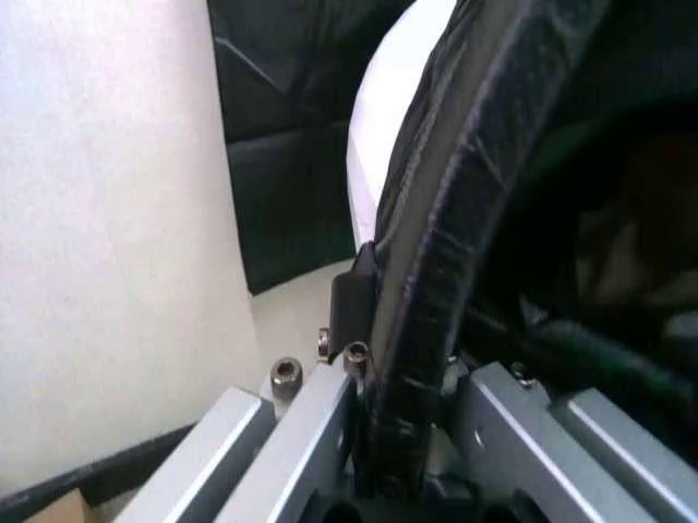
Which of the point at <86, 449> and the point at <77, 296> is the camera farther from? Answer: point at <86, 449>
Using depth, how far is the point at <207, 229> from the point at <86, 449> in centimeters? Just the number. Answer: 25.3
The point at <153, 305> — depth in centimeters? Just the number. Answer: 35.6
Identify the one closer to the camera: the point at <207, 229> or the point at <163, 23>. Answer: point at <163, 23>
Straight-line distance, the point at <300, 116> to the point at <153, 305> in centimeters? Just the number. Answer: 20.6
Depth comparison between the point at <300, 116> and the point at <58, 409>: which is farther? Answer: point at <58, 409>
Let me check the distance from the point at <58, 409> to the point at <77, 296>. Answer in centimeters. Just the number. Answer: 11.4
